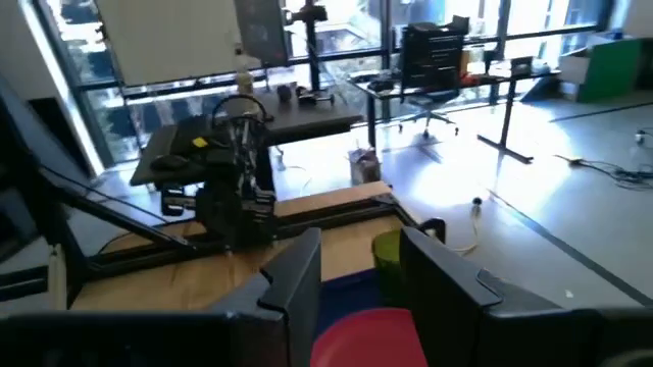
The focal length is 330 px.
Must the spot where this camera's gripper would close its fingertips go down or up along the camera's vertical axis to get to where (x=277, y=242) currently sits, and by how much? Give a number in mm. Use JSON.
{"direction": "down", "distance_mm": 118}

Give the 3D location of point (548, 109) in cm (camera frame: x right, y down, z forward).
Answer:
(285.2, -99.1, 431.6)

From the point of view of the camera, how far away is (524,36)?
14.197ft

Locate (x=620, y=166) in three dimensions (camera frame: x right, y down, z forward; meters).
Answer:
(2.492, -0.156, 2.821)

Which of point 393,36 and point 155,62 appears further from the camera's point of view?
point 393,36

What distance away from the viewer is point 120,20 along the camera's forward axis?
8.827ft

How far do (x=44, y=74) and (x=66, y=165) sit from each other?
0.806 meters

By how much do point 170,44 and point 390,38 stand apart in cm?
226.6

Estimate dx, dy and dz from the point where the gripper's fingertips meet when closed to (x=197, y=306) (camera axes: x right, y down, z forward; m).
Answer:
(-0.268, 0.214, 0.518)

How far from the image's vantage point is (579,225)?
217.5 cm

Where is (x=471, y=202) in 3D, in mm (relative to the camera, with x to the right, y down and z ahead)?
(1074, 136, 2530)

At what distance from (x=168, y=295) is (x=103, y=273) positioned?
182mm

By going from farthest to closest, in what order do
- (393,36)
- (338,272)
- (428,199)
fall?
(393,36)
(428,199)
(338,272)

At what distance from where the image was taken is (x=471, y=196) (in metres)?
2.623

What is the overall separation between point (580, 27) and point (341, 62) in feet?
11.307

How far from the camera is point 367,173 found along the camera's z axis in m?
2.842

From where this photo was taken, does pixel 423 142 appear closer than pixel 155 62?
No

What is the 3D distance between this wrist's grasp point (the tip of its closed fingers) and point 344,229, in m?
0.710

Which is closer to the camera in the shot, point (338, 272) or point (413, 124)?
point (338, 272)

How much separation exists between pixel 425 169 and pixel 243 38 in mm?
2219

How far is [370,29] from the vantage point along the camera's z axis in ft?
11.829

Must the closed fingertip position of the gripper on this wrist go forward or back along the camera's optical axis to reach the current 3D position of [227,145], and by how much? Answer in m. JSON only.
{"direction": "forward", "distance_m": 0.495}

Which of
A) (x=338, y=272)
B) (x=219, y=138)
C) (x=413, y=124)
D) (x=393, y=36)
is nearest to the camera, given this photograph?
(x=219, y=138)

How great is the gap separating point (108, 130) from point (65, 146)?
1.352 ft

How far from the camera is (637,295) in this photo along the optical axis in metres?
1.649

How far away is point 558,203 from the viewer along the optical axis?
242.9cm

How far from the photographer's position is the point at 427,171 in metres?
3.046
